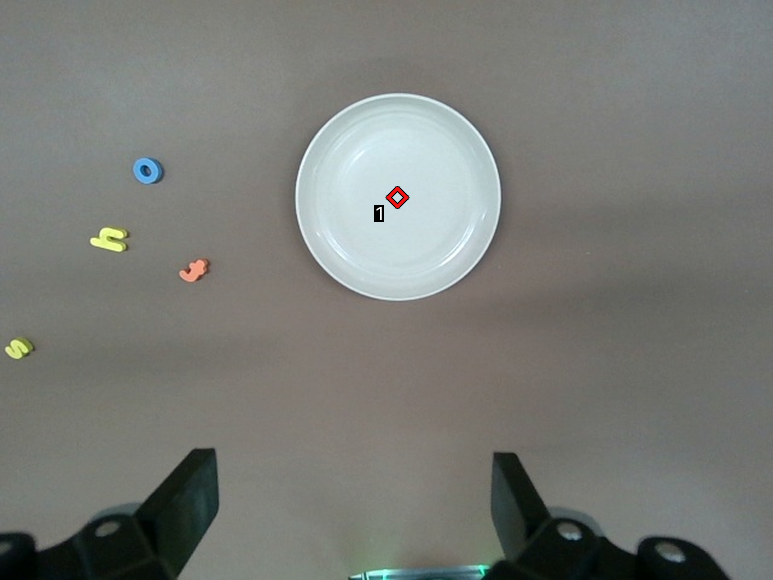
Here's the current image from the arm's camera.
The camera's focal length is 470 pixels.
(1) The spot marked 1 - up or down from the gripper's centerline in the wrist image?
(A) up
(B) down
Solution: A
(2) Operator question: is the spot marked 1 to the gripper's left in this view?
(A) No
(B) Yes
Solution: A
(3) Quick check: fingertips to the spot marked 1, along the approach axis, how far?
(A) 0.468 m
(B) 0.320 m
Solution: B
